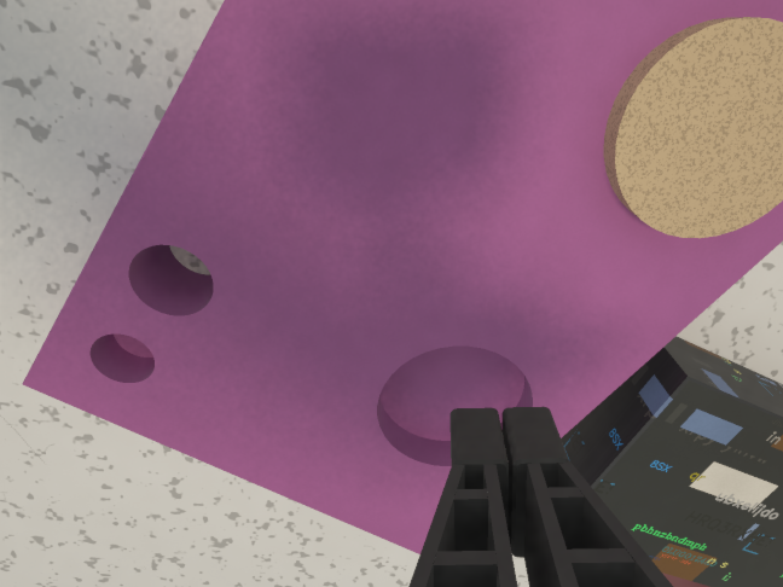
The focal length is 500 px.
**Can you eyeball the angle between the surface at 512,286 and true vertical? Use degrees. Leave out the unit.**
90

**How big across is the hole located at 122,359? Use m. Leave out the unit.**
0.02

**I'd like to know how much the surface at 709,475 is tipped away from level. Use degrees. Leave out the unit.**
0

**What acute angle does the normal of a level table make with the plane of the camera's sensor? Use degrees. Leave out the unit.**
61

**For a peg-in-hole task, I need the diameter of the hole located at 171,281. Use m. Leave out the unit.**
0.02

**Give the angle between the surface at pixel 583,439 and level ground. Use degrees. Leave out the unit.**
90

